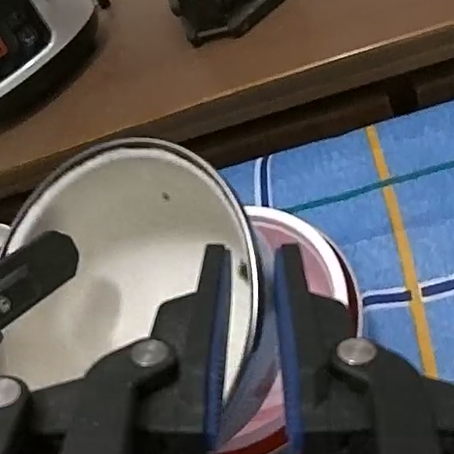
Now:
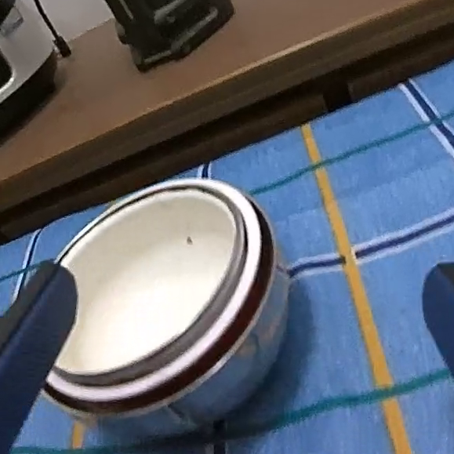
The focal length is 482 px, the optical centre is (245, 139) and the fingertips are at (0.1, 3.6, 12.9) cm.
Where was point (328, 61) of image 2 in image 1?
[397, 65]
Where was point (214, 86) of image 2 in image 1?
[276, 80]
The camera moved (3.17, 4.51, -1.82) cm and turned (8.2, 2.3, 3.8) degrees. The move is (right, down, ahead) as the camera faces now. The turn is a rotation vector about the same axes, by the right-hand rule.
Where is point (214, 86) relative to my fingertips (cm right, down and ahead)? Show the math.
Same point in image 1: (276, 80)
Lens distortion: small
Without the rotation = (276, 80) rotated by (-8.2, -2.3, -3.8) degrees = (255, 148)
Disparity in y = 148 - 86 = 62 px
Pixels from centre = 148 - 139 = 9 px
Depth = (focal length * move down - pixels from centre * move ahead) / disparity = (482 * 4.51 - 9 * (-1.82)) / 62 = (2173.82 - (-16.38)) / 62 = 2190.2 / 62 = 35.3 cm
Right of the camera = (x - centre x) * depth / focal length = (214 - 245) * 35.3 / 482 = -2.3 cm
Down from the camera = (y - centre y) * depth / focal length = (86 - 139) * 35.3 / 482 = -3.9 cm
From the fingertips = (right, down, depth) - fingertips = (-2.3, -3.9, 35.3) - (0.1, 3.6, 12.9) = (-2.4, -7.5, 22.4) cm
Between the fingers? no
